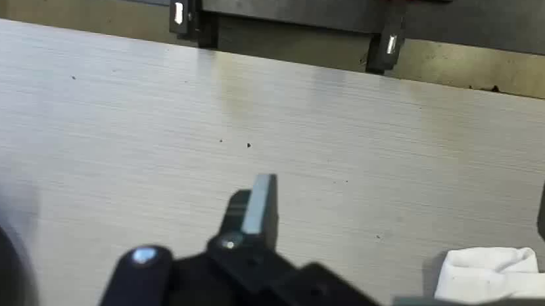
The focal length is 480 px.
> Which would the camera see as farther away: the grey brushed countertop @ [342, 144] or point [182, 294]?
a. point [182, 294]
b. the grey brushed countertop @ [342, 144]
b
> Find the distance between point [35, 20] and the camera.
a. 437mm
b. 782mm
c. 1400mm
c
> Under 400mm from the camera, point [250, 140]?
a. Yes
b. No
b
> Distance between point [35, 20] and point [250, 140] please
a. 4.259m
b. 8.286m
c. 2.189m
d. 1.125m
d
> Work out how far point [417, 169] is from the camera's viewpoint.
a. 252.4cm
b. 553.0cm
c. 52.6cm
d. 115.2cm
c
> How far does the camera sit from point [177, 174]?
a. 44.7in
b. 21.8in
b
